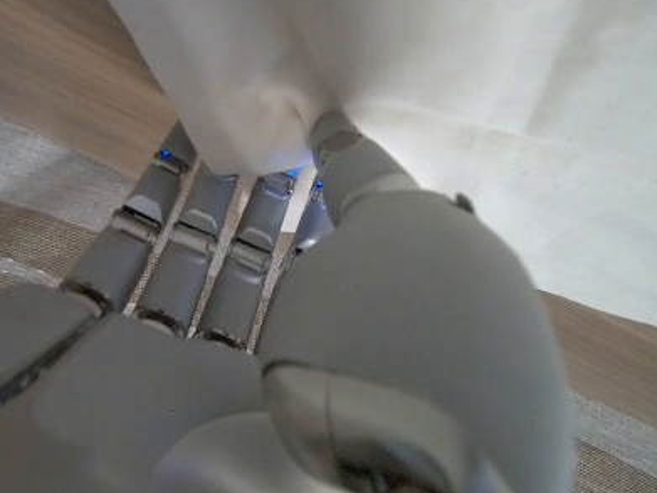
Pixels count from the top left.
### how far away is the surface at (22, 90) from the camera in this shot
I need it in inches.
9.3 inches.

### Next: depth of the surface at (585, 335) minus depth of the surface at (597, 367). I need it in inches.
-2.1 inches.

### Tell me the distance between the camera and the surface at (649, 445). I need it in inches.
17.4 inches.

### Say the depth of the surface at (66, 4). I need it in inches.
5.6 inches.

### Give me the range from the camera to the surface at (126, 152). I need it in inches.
10.6 inches.

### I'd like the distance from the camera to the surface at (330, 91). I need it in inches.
5.0 inches.

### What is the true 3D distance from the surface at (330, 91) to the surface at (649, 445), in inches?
19.8 inches.

